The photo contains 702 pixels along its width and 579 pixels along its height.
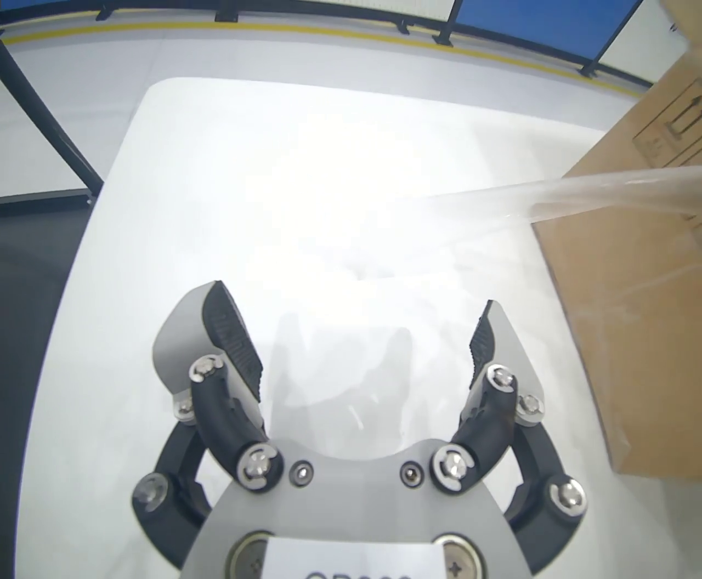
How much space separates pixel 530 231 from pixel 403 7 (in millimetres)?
2274

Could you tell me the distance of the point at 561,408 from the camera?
0.188 metres

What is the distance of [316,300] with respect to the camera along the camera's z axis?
0.193 m

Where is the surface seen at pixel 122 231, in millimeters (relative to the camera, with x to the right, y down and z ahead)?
(-177, -44, 187)

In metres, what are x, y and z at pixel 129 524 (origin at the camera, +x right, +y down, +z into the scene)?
(-0.121, 0.124, 0.124)

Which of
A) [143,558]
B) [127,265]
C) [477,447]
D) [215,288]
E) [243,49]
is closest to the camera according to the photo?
[477,447]

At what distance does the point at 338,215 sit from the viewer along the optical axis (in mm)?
227

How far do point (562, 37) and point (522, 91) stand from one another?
780mm

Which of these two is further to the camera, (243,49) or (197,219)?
(243,49)

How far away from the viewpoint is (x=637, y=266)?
0.169 meters

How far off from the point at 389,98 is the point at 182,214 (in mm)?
272

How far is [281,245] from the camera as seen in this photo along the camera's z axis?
0.206 meters

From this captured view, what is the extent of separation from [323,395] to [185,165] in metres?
0.225

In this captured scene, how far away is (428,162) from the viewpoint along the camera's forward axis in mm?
275

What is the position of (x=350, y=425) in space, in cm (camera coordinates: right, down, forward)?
(-0.5, 8.6, 16.3)

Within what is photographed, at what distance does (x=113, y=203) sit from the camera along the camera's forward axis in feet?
0.639

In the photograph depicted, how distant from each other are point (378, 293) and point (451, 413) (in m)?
0.098

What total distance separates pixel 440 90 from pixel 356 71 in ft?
1.680

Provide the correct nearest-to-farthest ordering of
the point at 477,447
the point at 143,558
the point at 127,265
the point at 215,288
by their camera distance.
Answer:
1. the point at 477,447
2. the point at 215,288
3. the point at 143,558
4. the point at 127,265

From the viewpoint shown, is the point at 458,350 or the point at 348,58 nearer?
the point at 458,350

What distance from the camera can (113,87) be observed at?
110.5 cm

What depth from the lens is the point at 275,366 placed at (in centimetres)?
17.0

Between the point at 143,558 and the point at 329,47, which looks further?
the point at 329,47
